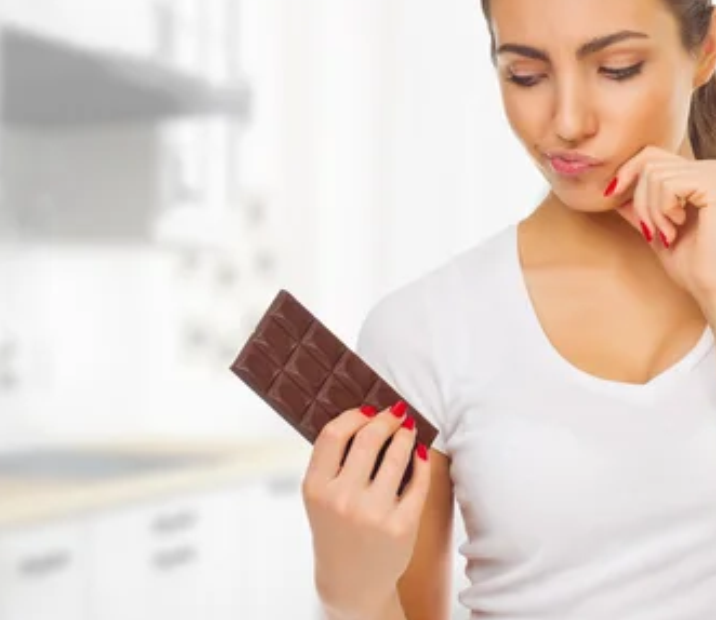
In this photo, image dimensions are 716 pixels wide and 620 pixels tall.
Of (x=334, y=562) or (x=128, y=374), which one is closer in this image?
(x=334, y=562)

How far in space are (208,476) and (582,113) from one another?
214cm

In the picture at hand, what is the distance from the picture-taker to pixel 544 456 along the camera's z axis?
721 mm

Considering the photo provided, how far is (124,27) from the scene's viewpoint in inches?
133

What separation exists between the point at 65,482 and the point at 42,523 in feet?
0.66

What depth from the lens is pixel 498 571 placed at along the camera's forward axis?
2.50ft

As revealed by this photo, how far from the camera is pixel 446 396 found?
0.76 m

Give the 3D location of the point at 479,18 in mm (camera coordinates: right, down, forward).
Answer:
(420, -1008, 4580)

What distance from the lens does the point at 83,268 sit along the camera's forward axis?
3.50m

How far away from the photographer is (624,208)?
2.48ft

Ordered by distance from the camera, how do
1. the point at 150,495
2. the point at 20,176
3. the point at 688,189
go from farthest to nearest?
the point at 20,176
the point at 150,495
the point at 688,189

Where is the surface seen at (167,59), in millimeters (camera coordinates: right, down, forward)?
(-493, -649, 3455)

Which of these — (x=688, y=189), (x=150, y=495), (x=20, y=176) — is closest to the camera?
(x=688, y=189)

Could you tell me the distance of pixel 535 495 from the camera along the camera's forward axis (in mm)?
722

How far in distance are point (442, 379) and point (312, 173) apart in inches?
149

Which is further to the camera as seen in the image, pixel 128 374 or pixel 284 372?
pixel 128 374

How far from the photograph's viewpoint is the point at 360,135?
4.73 m

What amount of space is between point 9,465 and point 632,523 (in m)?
2.58

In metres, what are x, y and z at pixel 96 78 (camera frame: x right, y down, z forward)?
(-0.59, -0.52, 3.02)

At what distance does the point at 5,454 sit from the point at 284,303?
2.58 metres

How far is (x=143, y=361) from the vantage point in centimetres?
377

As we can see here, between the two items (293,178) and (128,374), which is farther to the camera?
(293,178)

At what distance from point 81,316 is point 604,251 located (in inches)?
112
